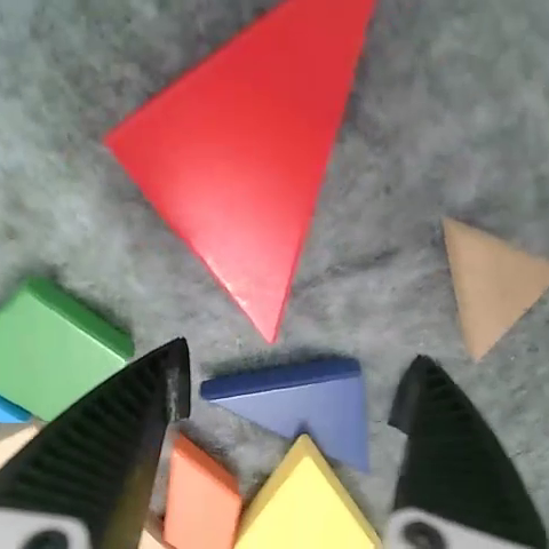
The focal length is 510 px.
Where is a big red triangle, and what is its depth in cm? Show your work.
Position in the image: (246, 173)
Endpoints: (131, 114), (325, 172)
Apparent size = sqrt((325 - 131)^2 + (172 - 114)^2) = 202 px
Real size: about 4.5 cm
Distance = focal length * real size / apparent size = 510 * 4.5 / 202 = 11.4 cm
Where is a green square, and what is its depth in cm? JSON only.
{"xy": [38, 349], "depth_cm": 14.0}
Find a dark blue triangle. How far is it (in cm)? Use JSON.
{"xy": [292, 399], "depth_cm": 15.7}
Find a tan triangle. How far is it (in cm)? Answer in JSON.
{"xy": [495, 281], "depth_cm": 13.4}
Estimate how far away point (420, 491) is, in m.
0.08
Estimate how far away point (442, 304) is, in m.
0.15
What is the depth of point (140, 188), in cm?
12.5
